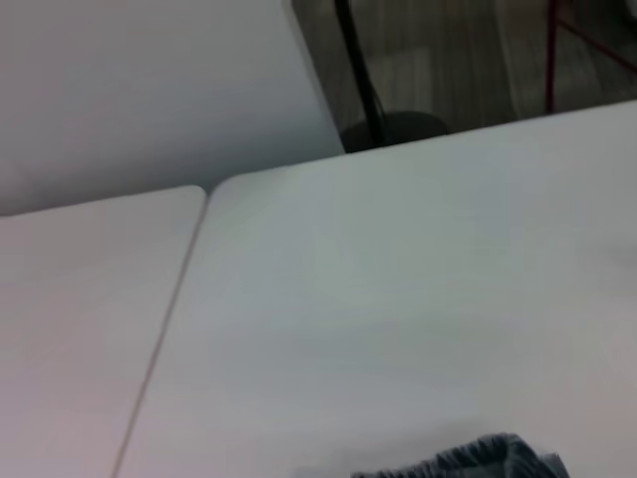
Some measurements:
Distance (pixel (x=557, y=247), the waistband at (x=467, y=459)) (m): 0.180
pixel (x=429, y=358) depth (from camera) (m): 0.434
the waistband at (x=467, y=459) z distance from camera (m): 0.375
